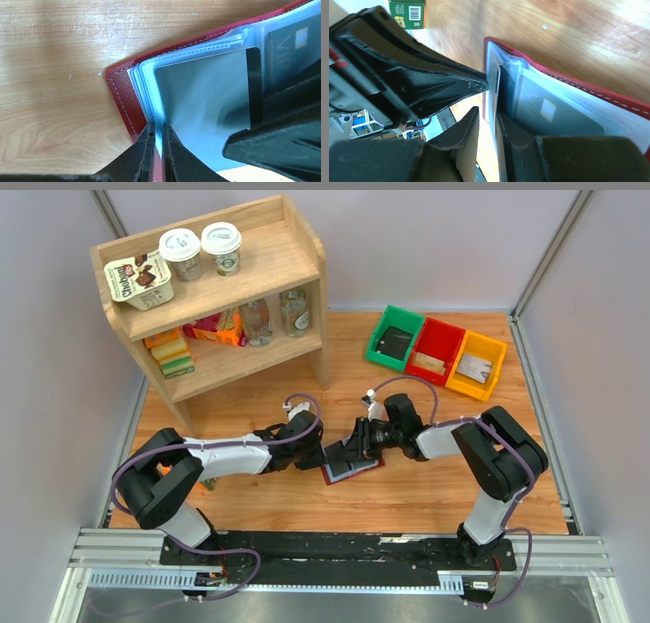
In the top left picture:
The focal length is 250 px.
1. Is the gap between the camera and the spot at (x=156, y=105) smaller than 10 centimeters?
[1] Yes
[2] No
[2] No
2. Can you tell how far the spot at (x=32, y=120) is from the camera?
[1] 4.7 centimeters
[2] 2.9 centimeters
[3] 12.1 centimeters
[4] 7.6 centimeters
[3] 12.1 centimeters
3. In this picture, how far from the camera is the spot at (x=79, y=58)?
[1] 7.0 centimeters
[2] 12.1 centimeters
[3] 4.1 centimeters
[2] 12.1 centimeters
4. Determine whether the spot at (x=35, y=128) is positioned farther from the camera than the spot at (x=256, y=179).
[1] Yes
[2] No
[2] No
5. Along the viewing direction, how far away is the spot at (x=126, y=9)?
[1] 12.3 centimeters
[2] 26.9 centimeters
[1] 12.3 centimeters
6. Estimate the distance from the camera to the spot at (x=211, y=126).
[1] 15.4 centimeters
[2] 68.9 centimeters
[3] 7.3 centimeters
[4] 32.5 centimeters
[1] 15.4 centimeters
